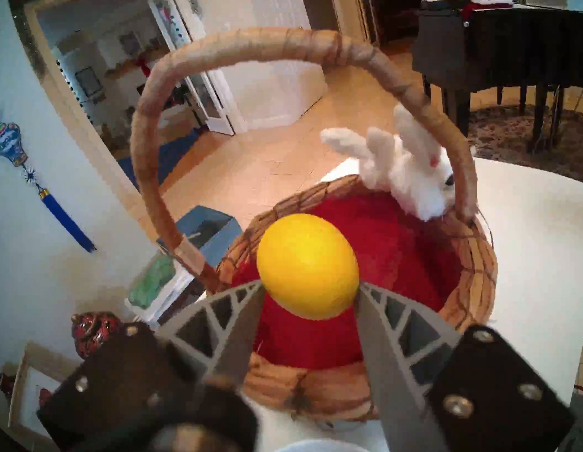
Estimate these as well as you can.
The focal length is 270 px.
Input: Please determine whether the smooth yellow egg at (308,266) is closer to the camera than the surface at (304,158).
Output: yep
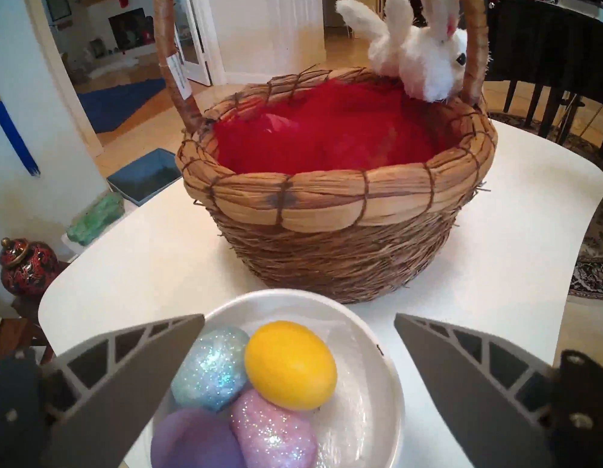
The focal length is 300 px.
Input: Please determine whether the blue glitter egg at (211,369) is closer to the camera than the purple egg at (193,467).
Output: nope
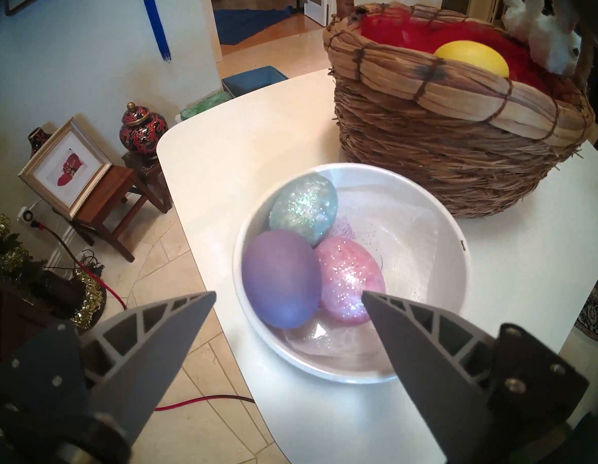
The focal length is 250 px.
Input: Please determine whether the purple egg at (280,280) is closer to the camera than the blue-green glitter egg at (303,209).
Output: yep
